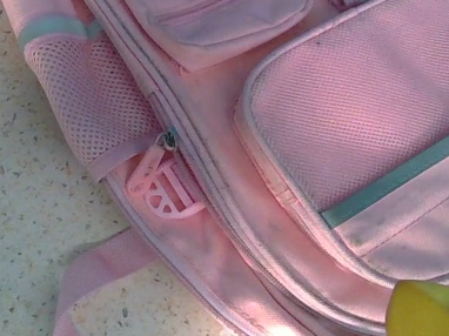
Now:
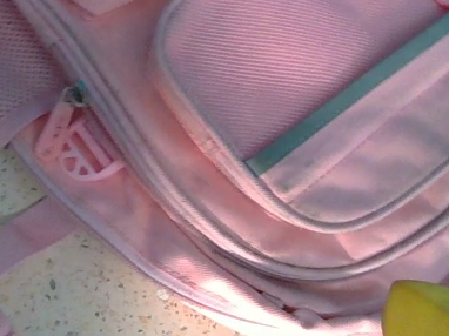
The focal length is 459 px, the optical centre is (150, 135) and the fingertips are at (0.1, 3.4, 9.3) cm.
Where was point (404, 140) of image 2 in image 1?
out of view
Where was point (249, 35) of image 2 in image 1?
[329, 99]
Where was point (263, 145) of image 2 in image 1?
[338, 199]
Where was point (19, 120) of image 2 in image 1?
[115, 158]
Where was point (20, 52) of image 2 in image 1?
[120, 98]
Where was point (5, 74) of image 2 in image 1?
[107, 116]
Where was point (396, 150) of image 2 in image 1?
out of view
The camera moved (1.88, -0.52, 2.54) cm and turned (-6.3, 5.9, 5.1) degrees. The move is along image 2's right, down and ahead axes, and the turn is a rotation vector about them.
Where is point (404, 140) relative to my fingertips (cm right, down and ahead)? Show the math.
Same point in image 1: out of view, so can't triangulate
Depth ~ 22.4 cm
Right of the camera = (x - centre x) * depth / focal length = (404 - 150) * 22.4 / 459 = 12.4 cm
Down from the camera = (y - centre y) * depth / focal length = (140 - 135) * 22.4 / 459 = 0.2 cm
From the fingertips = (right, down, depth) - fingertips = (12.4, 0.2, 22.4) - (0.1, 3.4, 9.3) = (12.3, -3.2, 13.1) cm
Would the fingertips close on that exact spot? no
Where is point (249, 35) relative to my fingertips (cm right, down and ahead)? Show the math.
Same point in image 1: (329, 99)
Lens distortion: small
With the camera's turn undone = (329, 99) rotated by (6.3, -5.9, -5.1) degrees = (273, 36)
Shift in x = 273 - 249 = 24 px
Pixels from centre = 273 - 150 = 123 px
Depth = (focal length * move right - pixels from centre * move ahead) / shift = (459 * 1.88 - 123 * 2.54) / 24 = (862.92 - 312.42) / 24 = 550.5 / 24 = 22.9 cm
Right of the camera = (x - centre x) * depth / focal length = (249 - 150) * 22.9 / 459 = 4.9 cm
Down from the camera = (y - centre y) * depth / focal length = (35 - 135) * 22.9 / 459 = -5.0 cm
From the fingertips = (right, down, depth) - fingertips = (4.9, -5.0, 22.9) - (0.1, 3.4, 9.3) = (4.8, -8.4, 13.6) cm
Would the fingertips close on that exact spot? no
